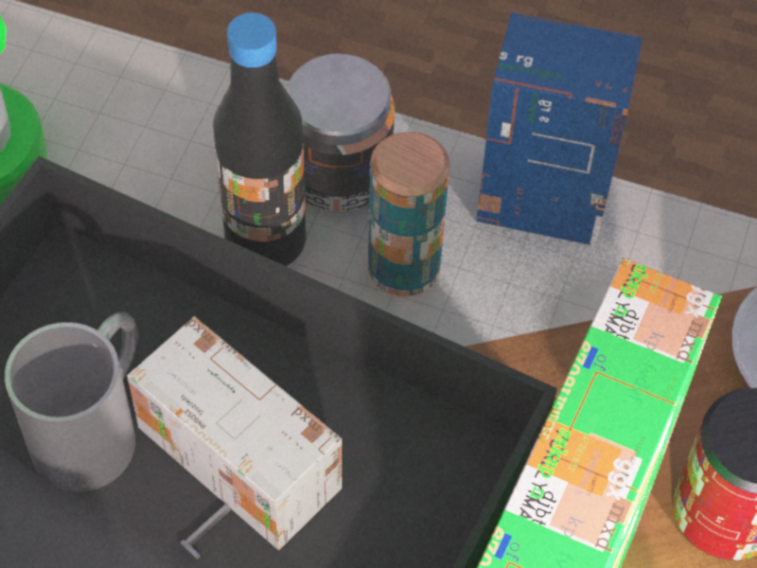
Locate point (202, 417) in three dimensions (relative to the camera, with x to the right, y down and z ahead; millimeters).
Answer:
(-113, 85, 1074)

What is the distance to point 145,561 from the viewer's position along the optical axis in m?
1.101

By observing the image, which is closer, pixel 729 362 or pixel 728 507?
pixel 728 507

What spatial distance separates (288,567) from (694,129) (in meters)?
1.256

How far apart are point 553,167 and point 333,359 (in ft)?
0.672

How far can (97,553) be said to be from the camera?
43.44 inches

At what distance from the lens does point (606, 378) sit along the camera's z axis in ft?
2.770

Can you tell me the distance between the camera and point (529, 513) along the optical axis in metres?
0.804

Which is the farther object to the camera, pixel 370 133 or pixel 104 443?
pixel 370 133

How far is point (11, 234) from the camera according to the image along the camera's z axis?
3.876 ft

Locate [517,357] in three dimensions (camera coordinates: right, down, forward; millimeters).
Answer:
(98, 52, 1192)

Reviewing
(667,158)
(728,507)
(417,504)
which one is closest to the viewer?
(728,507)

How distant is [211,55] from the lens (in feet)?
7.377

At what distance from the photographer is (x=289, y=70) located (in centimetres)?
223.7

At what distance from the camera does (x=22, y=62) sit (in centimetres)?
132.6

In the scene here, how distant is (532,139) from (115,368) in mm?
325

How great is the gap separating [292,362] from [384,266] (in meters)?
0.093

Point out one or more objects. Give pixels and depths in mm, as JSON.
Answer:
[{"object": "can", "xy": [407, 212], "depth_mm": 1122}, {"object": "hex key", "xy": [201, 532], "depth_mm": 1107}]
